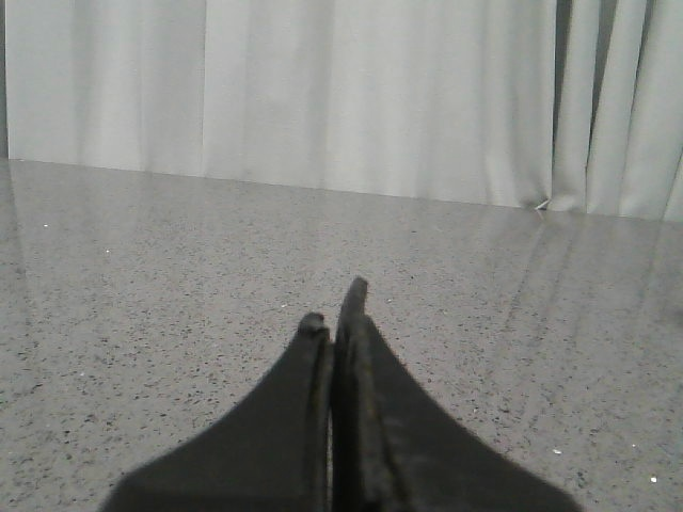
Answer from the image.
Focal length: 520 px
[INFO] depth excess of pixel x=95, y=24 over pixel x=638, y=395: 15.7 inches
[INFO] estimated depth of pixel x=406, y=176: 31.1 inches
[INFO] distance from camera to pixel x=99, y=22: 28.4 inches
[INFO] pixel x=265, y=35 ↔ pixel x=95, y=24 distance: 9.1 inches
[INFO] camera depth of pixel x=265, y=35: 28.7 inches
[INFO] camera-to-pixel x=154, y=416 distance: 10.3 inches
